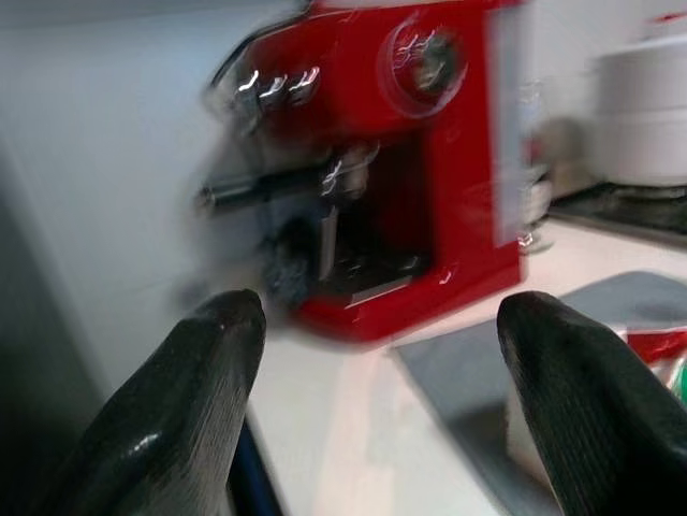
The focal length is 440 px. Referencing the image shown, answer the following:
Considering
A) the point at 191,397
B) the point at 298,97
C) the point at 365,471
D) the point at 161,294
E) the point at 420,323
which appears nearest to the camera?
the point at 191,397

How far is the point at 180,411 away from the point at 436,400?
11.44 inches

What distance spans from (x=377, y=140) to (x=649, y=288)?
292mm

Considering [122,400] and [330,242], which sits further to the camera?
[330,242]

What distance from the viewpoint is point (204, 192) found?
16.24 inches

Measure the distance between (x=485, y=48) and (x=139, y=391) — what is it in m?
0.391

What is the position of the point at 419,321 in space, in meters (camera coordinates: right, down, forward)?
(0.071, 0.057, 0.424)

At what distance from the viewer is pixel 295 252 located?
0.419m

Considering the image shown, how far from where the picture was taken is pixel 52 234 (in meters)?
0.470

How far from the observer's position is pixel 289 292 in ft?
1.333

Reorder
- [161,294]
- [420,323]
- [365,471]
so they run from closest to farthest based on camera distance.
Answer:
1. [365,471]
2. [420,323]
3. [161,294]

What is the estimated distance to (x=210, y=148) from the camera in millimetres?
507

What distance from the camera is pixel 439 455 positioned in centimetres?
28.0

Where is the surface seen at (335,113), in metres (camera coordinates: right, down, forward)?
(-0.008, -0.116, 0.342)

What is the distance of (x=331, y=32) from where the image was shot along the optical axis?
1.045 feet

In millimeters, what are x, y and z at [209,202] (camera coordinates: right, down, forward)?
(-128, -56, 412)

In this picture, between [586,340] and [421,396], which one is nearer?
[586,340]

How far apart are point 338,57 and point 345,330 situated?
0.765 ft

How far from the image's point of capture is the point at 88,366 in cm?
51.9

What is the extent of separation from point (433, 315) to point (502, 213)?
4.92 inches

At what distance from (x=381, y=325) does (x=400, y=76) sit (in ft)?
0.704

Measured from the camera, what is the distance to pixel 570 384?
7.1 cm

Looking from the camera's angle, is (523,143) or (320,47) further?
(523,143)
